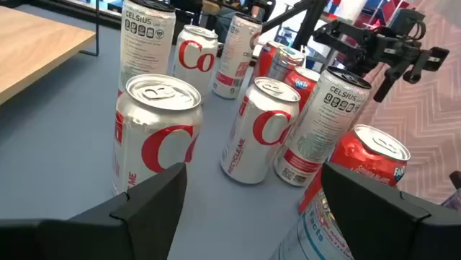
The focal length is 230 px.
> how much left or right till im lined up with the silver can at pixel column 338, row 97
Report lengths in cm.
10.5 cm to the right.
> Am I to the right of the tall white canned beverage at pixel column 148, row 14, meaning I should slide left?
Yes.
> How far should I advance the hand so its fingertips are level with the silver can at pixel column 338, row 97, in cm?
15.4 cm.
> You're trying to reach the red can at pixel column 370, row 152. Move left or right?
Right.
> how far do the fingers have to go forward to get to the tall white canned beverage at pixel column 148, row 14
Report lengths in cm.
18.4 cm.
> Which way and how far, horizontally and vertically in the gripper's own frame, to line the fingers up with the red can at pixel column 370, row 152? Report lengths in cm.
11.3 cm to the right; 3.3 cm down.
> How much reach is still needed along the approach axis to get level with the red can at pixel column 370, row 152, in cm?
9.3 cm.
